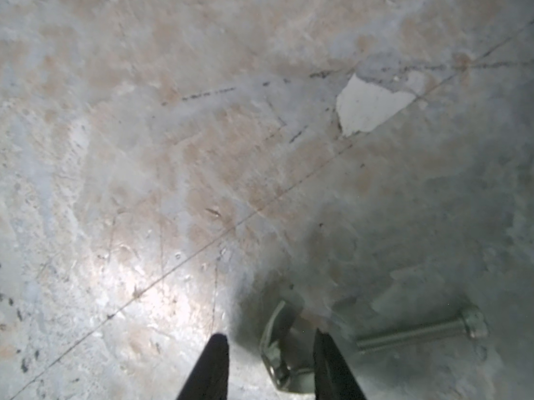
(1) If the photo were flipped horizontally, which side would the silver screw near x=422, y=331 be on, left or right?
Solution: Left.
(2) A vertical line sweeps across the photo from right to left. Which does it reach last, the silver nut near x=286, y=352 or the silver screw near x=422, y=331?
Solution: The silver nut.
